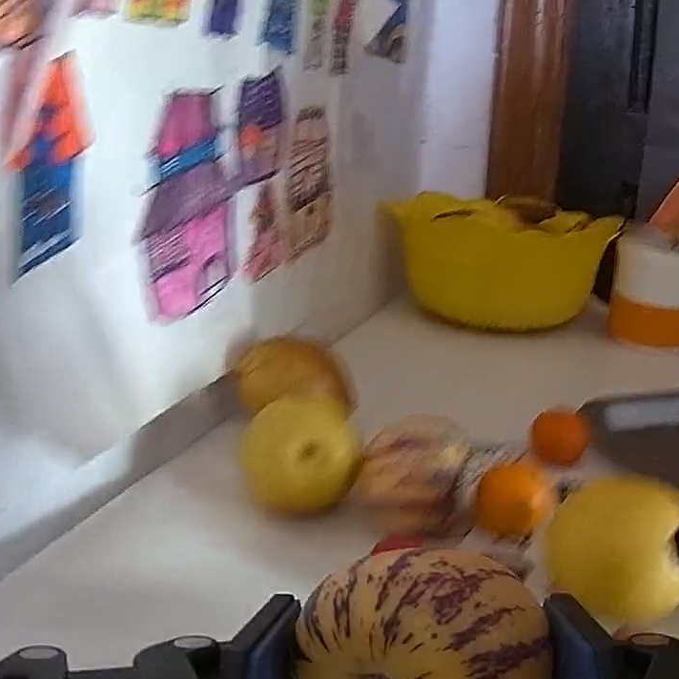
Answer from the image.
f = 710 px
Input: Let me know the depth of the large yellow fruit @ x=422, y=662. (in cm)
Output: Around 11.2 centimeters.
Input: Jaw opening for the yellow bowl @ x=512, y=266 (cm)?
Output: I'd put it at 10.3 centimeters.
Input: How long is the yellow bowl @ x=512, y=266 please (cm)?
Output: I'd put the yellow bowl @ x=512, y=266 at 15.8 centimeters.
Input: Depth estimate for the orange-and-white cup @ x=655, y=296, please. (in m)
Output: About 0.547 meters from the camera.
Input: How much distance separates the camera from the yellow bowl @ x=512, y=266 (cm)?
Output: Estimated at 52.2 centimeters.
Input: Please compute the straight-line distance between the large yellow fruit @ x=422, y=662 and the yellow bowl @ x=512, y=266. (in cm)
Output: approx 44.8 centimeters
